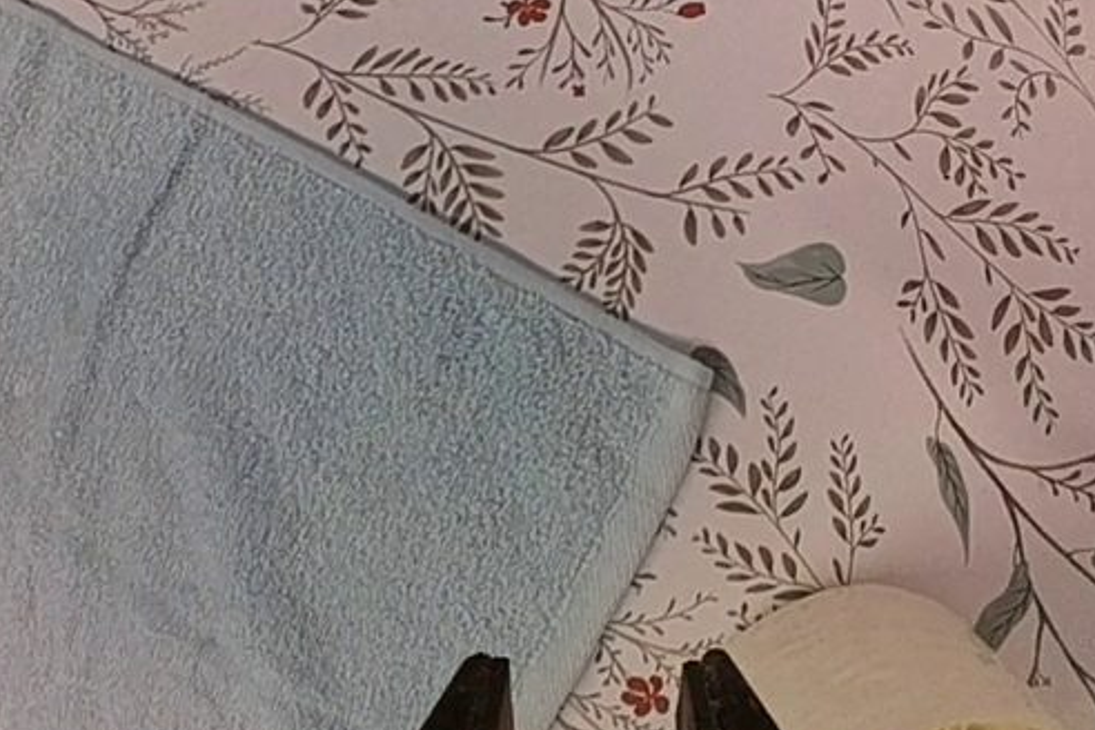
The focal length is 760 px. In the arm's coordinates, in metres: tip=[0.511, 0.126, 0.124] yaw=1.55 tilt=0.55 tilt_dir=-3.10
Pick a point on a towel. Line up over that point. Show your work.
Towel: pixel (241, 446)
Spot straight below the gripper: (608, 524)
Error right in the picture ~ -0.113 m
Error up in the picture ~ 0.021 m
Picture right, in the arm's axes = (cos(yaw), sin(yaw)) = (cos(1.55), sin(1.55)) = (0.021, 1.000)
Picture up, in the arm's axes = (-sin(yaw), cos(yaw)) = (-1.000, 0.021)
Move = error right * picture right + error up * picture up = -0.113 * (0.021, 1.000) + 0.021 * (-1.000, 0.021) = (-0.023, -0.113) m
Goal = tip + move = (0.511, 0.126) + (-0.023, -0.113) = (0.488, 0.013) m
Distance to move = sqrt((-0.023)**2 + (-0.113)**2) = 0.115 m
Lined up before the move (within 0.02 m)? 0.115 >= 0.02, so no
